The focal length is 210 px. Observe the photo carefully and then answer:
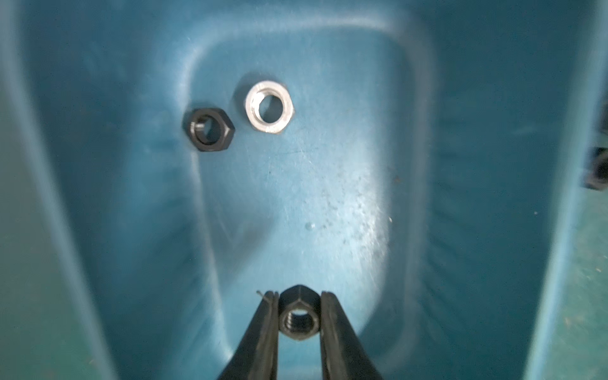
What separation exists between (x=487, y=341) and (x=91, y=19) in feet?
0.646

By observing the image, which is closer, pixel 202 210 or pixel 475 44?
pixel 475 44

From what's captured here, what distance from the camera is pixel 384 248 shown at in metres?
0.137

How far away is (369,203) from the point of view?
0.130 metres

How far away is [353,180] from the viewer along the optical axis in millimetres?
127

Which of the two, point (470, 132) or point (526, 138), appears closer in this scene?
point (526, 138)

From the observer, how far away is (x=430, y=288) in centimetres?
13.2

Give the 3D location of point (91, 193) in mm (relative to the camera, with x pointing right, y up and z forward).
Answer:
(-70, -3, 71)

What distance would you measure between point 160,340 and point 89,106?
0.098 m

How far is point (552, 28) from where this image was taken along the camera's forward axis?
6.4 cm

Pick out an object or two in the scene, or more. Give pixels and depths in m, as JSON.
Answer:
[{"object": "black nut", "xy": [298, 297], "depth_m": 0.089}]

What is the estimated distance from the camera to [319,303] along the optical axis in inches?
3.55

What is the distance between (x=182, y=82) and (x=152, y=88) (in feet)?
0.055

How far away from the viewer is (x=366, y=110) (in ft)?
0.387

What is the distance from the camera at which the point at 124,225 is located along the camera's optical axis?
8.4cm

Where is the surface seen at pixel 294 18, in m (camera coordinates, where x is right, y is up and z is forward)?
(-0.003, 0.077, 0.106)

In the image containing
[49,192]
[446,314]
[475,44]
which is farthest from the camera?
[446,314]

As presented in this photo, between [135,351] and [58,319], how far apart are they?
4.53 inches
